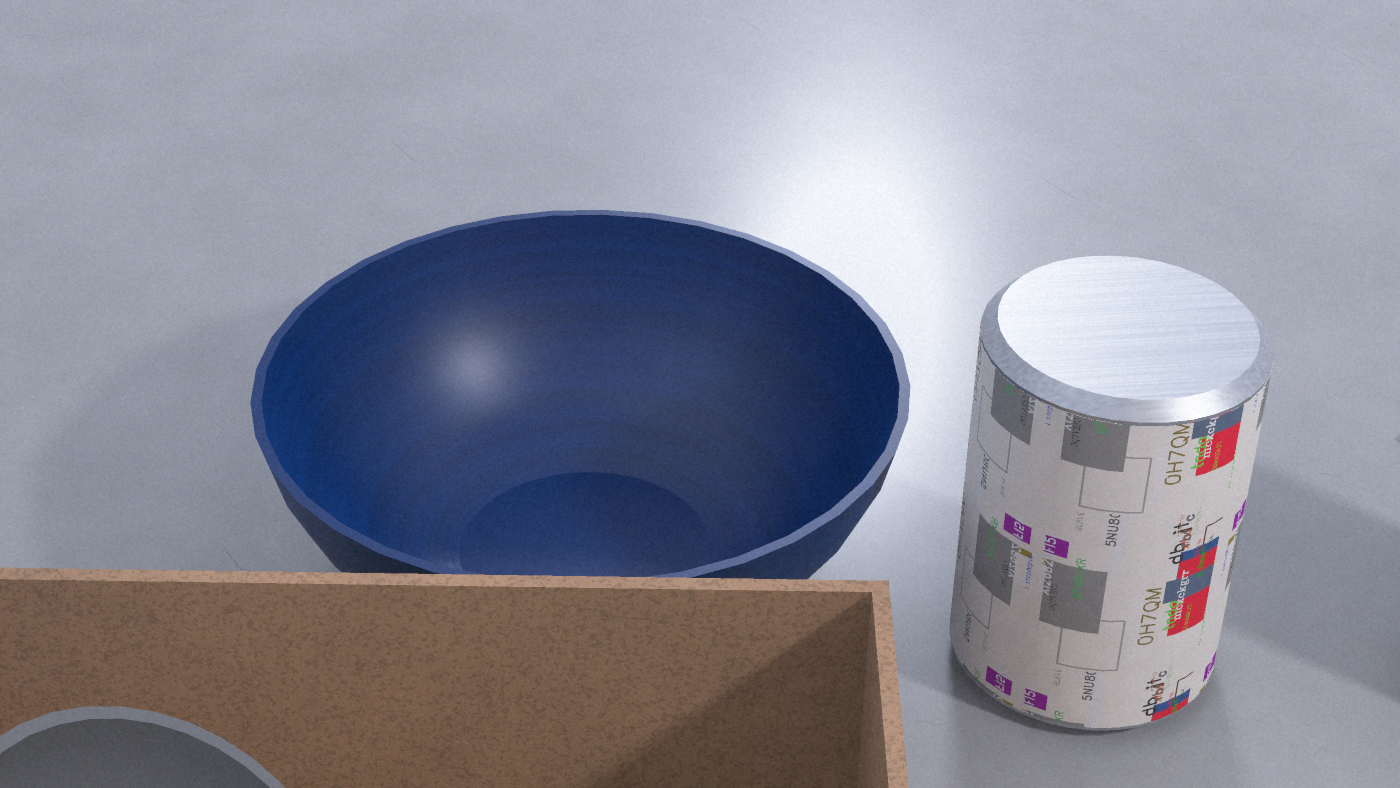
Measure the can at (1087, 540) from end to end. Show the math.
Real span ≈ 12.6 cm
Edge pixels: (1052, 724), (1143, 259)
Span in the image = sqrt((1143 - 1052)^2 + (724 - 259)^2) = 474 px
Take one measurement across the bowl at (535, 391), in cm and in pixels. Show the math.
Real span ≈ 18.1 cm
Edge pixels: (253, 388), (909, 397)
Span in the image = sqrt((909 - 253)^2 + (397 - 388)^2) = 656 px
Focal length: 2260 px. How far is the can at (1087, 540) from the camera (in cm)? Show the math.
Distance from the camera = focal length * real span / span in the image = 2260 * 12.6 / 474 = 60.1 cm
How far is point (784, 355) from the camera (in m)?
0.687
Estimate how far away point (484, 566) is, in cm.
65.6
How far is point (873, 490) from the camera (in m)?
0.597
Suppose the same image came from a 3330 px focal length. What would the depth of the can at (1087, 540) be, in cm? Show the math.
Distance from the camera = focal length * real span / span in the image = 3330 * 12.6 / 474 = 88.5 cm
